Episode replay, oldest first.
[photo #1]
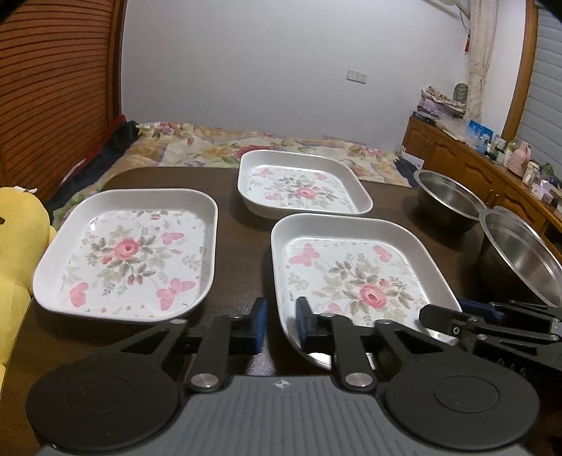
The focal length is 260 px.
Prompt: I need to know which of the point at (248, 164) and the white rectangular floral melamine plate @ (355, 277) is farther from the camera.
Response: The point at (248, 164)

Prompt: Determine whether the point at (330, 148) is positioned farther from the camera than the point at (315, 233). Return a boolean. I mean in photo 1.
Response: True

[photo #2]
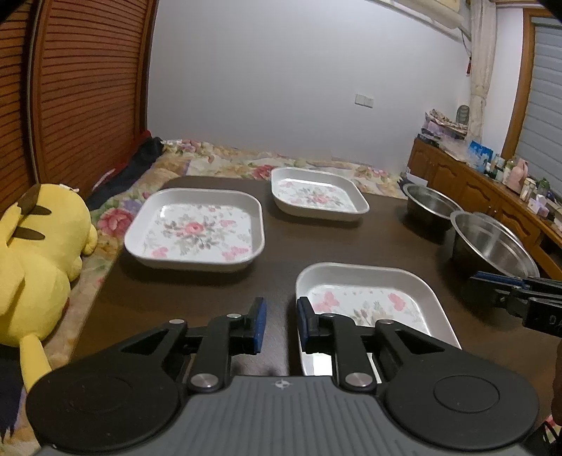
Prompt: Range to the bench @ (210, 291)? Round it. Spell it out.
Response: Twenty-three centimetres

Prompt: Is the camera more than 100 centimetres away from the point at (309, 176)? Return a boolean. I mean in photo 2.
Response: False

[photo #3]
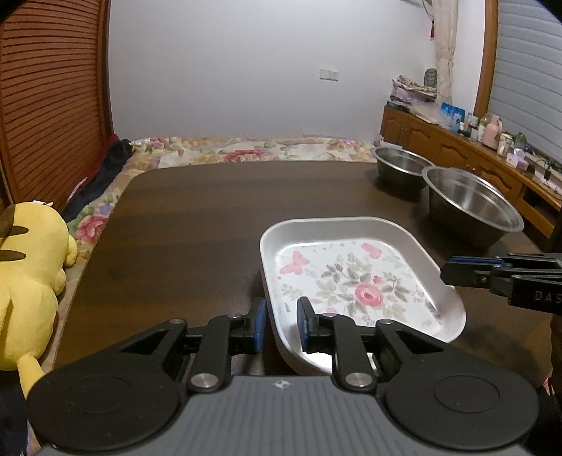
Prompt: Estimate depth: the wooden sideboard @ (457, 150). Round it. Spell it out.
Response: One hundred thirty-seven centimetres

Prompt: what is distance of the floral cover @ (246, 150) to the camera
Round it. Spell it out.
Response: One hundred twenty-seven centimetres

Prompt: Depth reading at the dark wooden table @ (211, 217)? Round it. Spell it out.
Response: Twenty-nine centimetres

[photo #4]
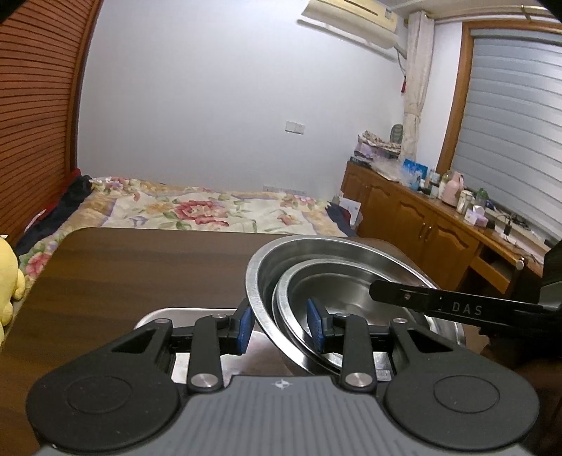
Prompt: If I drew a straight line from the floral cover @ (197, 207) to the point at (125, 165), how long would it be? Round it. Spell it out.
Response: One hundred nineteen centimetres

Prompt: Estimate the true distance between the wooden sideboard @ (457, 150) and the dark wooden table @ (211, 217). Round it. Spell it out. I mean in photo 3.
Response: One hundred seventy-three centimetres

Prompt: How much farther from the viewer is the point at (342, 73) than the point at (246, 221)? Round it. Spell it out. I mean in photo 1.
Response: One hundred forty-six centimetres

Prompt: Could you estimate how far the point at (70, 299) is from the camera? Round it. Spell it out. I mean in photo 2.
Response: Forty-three centimetres

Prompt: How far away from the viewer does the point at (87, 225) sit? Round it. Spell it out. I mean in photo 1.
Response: Twenty centimetres

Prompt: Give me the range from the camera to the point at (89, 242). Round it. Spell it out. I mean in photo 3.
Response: Fifty-five centimetres

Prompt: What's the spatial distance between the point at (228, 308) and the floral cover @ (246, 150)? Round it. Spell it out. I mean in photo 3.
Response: One hundred twenty centimetres

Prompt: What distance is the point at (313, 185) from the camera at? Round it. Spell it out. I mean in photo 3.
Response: Thirty-eight centimetres

